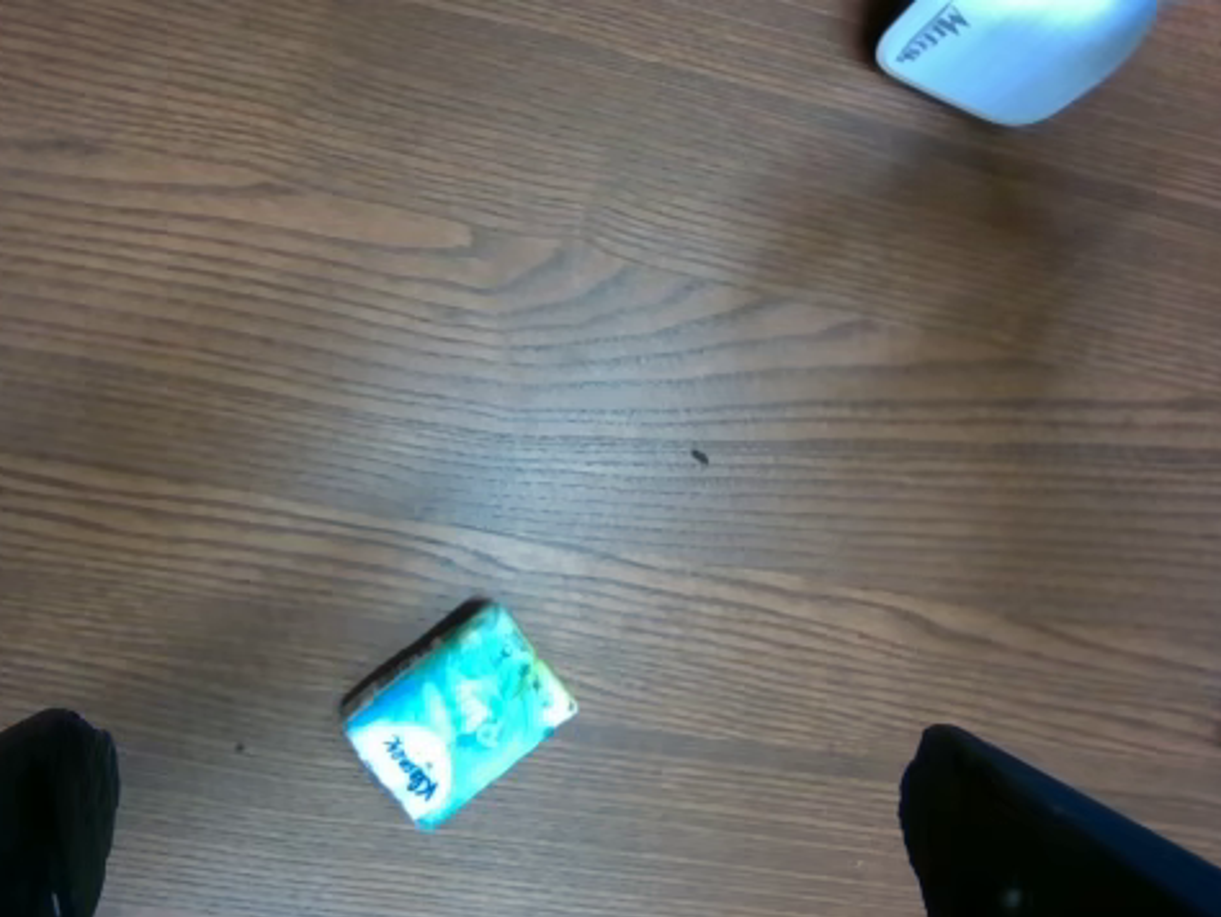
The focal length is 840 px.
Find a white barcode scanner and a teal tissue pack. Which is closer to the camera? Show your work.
White barcode scanner: at (1003, 55), depth ≈ 34.3 cm
Teal tissue pack: at (459, 712), depth ≈ 31.0 cm
Compare the depths: 31.0 < 34.3
Closer: teal tissue pack
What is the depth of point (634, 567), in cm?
35.1
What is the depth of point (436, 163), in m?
0.34
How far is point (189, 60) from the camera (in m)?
0.33
